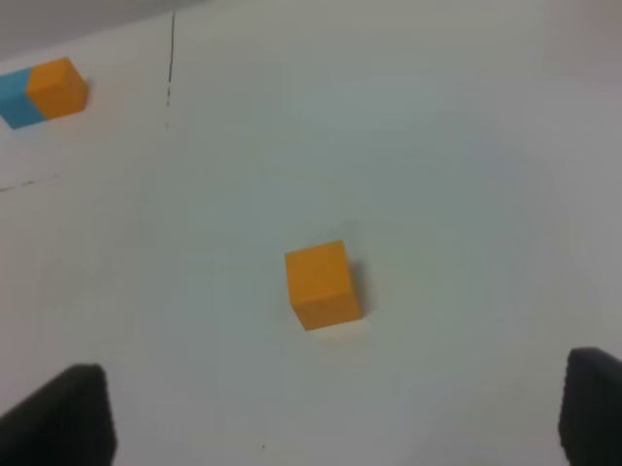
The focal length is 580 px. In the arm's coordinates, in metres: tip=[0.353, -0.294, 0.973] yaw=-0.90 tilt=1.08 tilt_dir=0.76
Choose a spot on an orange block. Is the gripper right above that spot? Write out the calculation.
Orange block: pixel (323, 284)
Where the gripper would land: below the picture
Error right in the picture ≈ -0.021 m
Error up in the picture ≈ 0.131 m
Picture right, in the arm's axes = (cos(yaw), sin(yaw)) = (cos(-0.90), sin(-0.90)) = (0.622, -0.783)
Picture up, in the arm's axes = (-sin(yaw), cos(yaw)) = (0.783, 0.622)
Move = error right × picture right + error up × picture up = -0.021 × (0.622, -0.783) + 0.131 × (0.783, 0.622) = (0.090, 0.098) m
Target = tip + move = (0.353, -0.294) + (0.090, 0.098) = (0.443, -0.196) m
Distance to move = √(0.090² + 0.098²) = 0.133 m
Lined up (within 0.02 m)? 0.133 ≥ 0.02, so no
